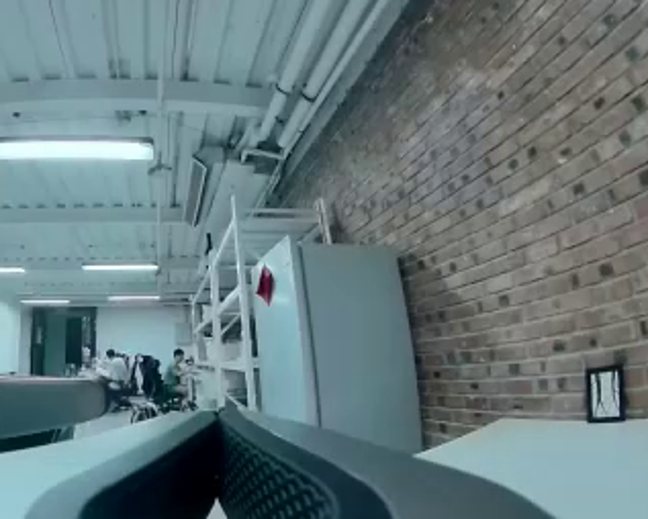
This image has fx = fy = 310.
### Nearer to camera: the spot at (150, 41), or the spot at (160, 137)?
The spot at (150, 41)

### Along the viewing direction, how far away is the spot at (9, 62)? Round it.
1.1 metres

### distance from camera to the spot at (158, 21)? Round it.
1.4 metres

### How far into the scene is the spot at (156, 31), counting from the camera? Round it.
1.4 metres

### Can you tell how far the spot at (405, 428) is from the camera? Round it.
1.3 metres

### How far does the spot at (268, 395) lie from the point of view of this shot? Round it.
1.4 metres

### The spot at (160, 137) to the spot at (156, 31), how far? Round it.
0.9 metres

